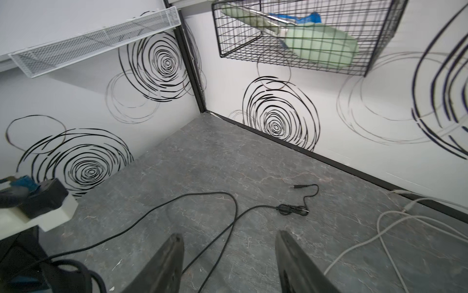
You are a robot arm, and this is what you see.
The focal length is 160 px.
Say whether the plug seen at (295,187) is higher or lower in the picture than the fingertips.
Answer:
higher
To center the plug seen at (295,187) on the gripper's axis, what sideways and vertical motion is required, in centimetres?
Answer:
right: 18.3, down: 20.3
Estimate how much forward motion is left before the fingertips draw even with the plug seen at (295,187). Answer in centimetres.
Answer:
28.1
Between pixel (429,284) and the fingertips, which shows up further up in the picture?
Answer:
the fingertips
